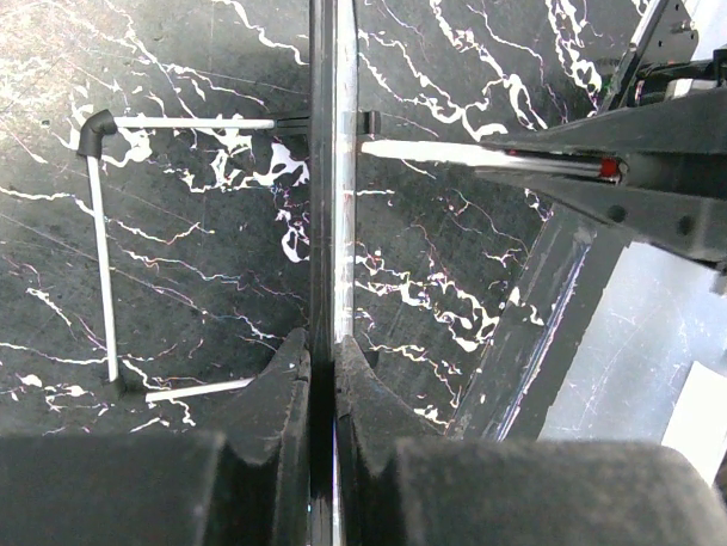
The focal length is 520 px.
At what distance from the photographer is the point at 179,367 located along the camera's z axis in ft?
0.97

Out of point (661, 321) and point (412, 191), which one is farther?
point (661, 321)

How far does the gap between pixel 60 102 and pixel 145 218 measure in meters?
0.07

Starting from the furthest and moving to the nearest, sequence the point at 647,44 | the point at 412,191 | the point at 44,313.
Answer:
the point at 647,44 > the point at 412,191 > the point at 44,313

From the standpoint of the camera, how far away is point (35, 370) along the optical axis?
0.826 ft

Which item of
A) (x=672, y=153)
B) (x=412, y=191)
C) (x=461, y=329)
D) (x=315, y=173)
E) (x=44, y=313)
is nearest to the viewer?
(x=315, y=173)

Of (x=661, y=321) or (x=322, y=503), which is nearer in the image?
(x=322, y=503)

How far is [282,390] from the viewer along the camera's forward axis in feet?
0.31

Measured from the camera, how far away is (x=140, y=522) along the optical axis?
0.03m

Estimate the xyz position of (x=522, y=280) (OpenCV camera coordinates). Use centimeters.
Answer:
(13.6, 0.6, 45.5)

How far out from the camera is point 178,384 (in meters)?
0.30

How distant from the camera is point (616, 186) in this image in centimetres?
22.4

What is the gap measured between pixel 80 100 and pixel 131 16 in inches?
1.97

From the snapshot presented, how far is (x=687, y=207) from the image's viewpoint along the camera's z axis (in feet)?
0.64

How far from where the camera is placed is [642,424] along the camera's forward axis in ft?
2.06

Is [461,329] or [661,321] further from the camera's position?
[661,321]

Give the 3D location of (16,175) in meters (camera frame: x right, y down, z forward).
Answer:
(-0.166, -0.047, 0.234)

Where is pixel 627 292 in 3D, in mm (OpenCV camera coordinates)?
(275, 20, 556)

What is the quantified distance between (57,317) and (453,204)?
275mm

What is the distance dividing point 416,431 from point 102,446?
54mm

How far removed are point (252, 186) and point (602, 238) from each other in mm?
363

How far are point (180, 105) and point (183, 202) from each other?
0.169ft

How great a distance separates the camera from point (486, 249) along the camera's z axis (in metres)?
0.42
